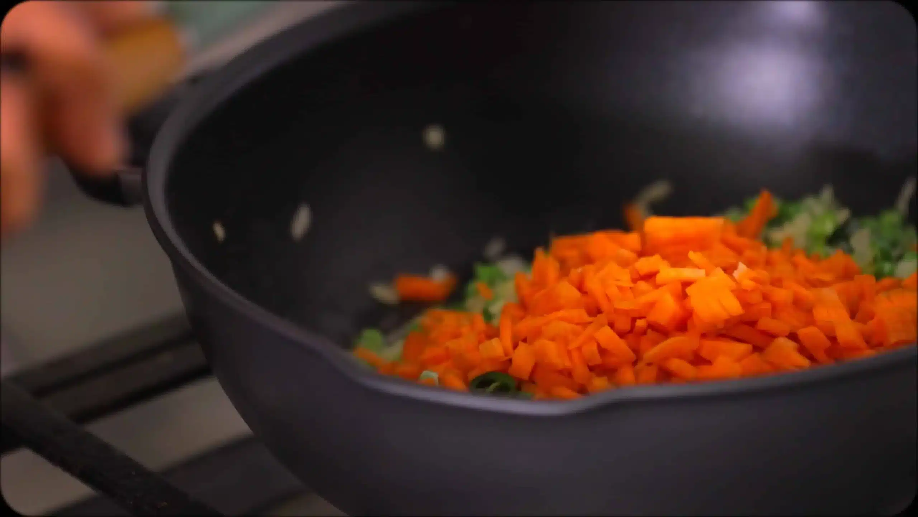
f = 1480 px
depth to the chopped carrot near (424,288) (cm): 47.7
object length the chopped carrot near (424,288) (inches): 0.7
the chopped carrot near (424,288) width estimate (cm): 0.8
